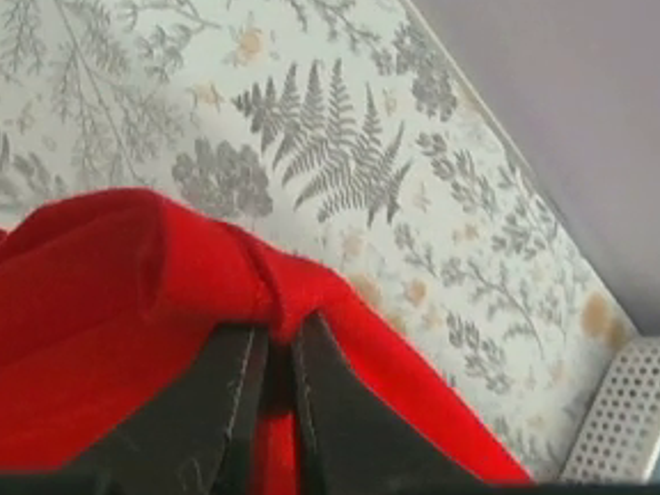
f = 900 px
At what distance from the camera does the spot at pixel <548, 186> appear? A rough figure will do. approx. 74 centimetres
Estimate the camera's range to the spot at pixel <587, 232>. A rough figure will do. approx. 78 centimetres
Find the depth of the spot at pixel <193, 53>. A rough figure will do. approx. 51 centimetres
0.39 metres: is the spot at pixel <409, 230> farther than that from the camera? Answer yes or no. yes
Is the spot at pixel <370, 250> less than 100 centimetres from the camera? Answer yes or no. yes
